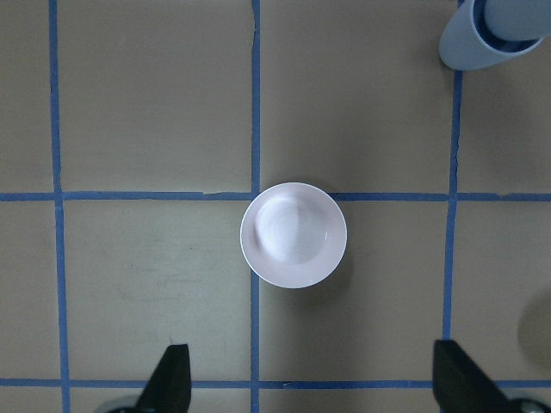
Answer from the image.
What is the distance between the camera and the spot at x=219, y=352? approximately 0.50 m
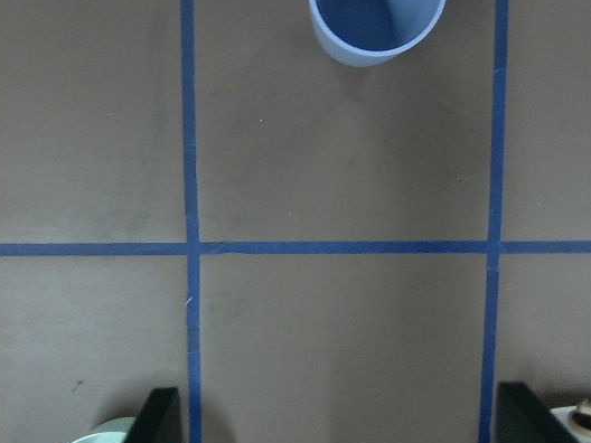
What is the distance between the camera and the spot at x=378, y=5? approximately 0.38 m
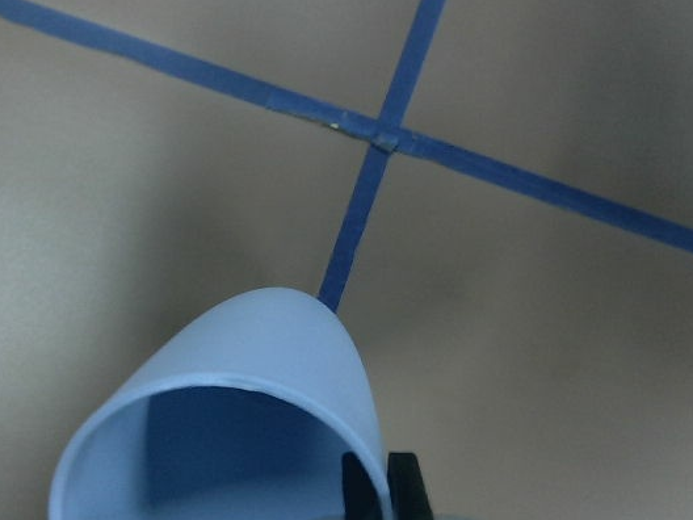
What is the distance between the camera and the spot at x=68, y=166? approximately 0.24 m
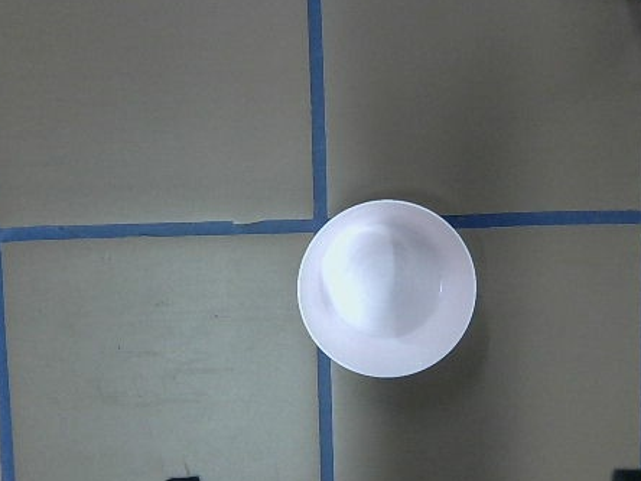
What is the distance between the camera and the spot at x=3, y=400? approximately 0.51 m
